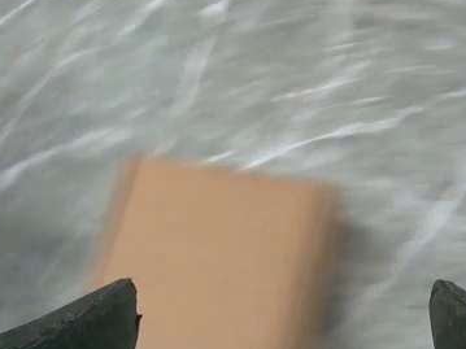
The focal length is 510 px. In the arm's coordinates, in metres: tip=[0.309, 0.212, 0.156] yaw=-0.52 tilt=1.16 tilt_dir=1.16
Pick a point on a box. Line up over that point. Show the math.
Box: pixel (226, 251)
Where the gripper would land: (355, 330)
Gap right in the picture ≈ -0.053 m
Gap up in the picture ≈ 0.035 m
Picture right, in the arm's axes = (cos(yaw), sin(yaw)) = (cos(-0.52), sin(-0.52)) = (0.868, -0.497)
Picture up, in the arm's axes = (-sin(yaw), cos(yaw)) = (0.497, 0.868)
Move = gap right × picture right + gap up × picture up = -0.053 × (0.868, -0.497) + 0.035 × (0.497, 0.868) = (-0.029, 0.057) m
Goal = tip + move = (0.309, 0.212) + (-0.029, 0.057) = (0.280, 0.269) m
Length of the move = √((-0.029)² + 0.057²) = 0.064 m
Lined up before the move (within 0.02 m)? 0.064 ≥ 0.02, so no
